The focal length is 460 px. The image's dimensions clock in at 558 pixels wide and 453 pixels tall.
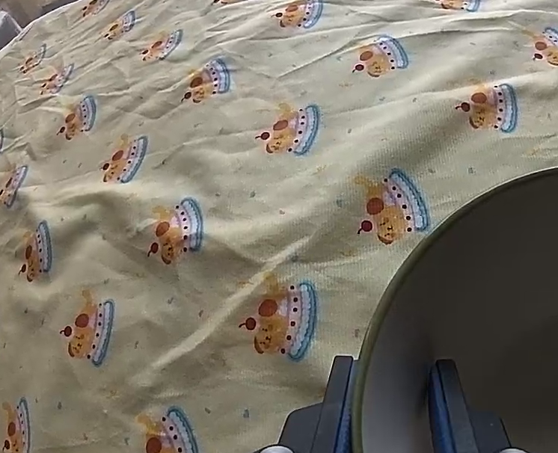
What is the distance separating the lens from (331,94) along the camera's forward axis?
0.893 feet

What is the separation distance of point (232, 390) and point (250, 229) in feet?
0.267

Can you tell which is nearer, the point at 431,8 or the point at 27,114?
the point at 431,8

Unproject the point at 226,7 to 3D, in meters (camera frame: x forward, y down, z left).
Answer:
(0.351, -0.180, 0.052)

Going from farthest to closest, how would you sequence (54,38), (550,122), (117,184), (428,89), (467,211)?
(54,38) > (117,184) > (428,89) > (550,122) > (467,211)

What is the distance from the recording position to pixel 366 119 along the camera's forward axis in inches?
10.05

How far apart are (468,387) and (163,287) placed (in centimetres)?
16.9

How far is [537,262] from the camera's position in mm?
116

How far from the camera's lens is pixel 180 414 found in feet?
0.682

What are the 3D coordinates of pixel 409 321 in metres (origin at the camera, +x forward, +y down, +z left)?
(0.109, 0.024, -0.032)

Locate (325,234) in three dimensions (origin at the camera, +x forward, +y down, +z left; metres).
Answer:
(0.226, 0.004, -0.023)

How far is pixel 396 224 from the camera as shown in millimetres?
220

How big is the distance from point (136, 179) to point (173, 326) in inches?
4.13

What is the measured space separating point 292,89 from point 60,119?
0.199 m

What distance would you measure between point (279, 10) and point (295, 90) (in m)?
0.092

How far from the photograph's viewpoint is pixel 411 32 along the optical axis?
0.282 meters

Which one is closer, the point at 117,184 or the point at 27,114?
the point at 117,184

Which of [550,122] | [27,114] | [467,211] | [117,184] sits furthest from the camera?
[27,114]

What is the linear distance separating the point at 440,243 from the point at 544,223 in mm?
33

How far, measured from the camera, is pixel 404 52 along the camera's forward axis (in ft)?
0.899

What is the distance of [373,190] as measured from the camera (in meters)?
0.230

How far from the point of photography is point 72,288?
0.852 ft

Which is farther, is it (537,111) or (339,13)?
(339,13)
